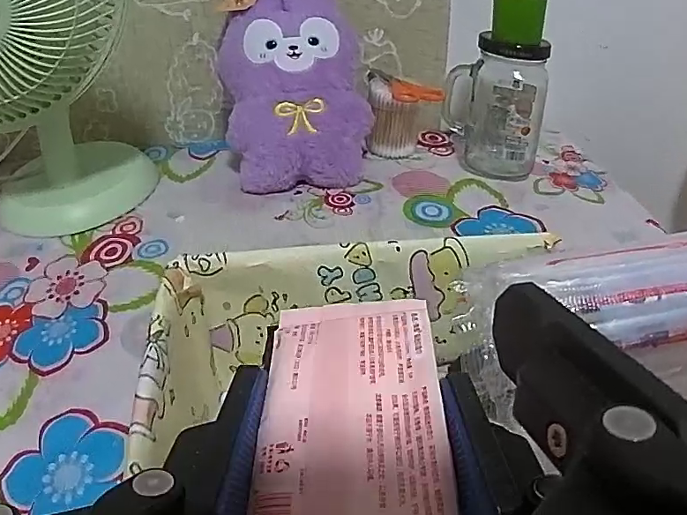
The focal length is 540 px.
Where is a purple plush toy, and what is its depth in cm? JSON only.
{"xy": [287, 62], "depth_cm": 47.6}
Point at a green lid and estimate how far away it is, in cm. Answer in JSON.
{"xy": [517, 22], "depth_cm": 45.9}
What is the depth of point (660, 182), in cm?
75.4
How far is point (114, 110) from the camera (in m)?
0.569
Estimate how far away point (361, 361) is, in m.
0.119
